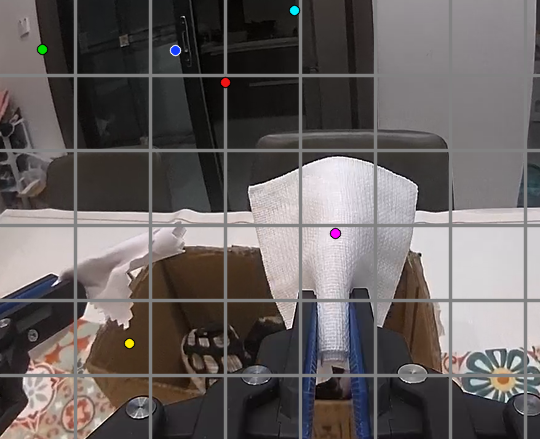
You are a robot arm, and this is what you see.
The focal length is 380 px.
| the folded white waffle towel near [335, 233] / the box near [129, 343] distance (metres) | 0.2 |
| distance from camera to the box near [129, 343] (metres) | 0.3 |
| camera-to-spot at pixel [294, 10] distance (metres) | 3.2 |
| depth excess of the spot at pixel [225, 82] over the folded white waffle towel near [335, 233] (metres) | 3.3 |
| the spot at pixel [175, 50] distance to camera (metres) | 1.5 |
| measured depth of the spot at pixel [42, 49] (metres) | 1.5 |
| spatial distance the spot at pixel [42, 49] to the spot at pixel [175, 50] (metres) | 0.8 |
